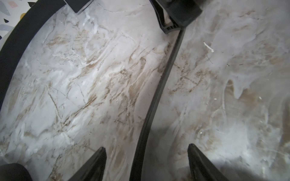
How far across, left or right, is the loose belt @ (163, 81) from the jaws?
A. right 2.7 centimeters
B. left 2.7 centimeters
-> A
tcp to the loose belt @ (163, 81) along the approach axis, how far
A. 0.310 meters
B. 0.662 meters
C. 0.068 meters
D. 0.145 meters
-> C
